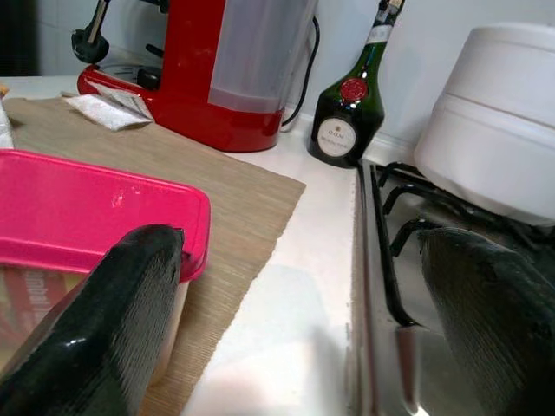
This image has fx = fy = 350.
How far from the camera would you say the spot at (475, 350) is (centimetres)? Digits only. 7.4
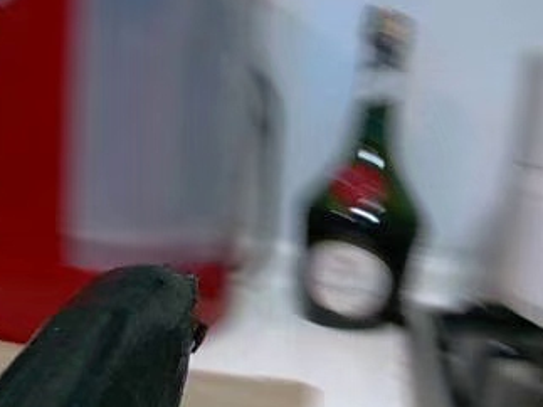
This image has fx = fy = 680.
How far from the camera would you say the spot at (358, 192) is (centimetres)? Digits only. 49.5
